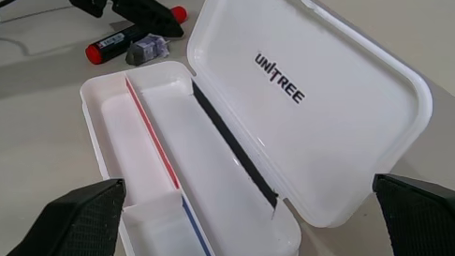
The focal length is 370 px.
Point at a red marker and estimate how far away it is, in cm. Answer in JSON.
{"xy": [115, 44], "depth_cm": 33.9}
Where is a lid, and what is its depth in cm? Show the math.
Position in the image: (323, 109)
Edge pixels: (248, 152), (340, 21)
Size in pixels = sqrt((340 - 248)**2 + (152 - 21)**2) = 160 px
Physical size ~ 8.9 cm
Depth = focal length * physical size / size in pixels = 370 * 8.9 / 160 = 20.6 cm
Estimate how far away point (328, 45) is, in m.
0.193
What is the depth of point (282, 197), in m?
0.205
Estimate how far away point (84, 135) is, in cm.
27.0
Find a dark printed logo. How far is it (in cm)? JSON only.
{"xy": [277, 77], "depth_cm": 22.3}
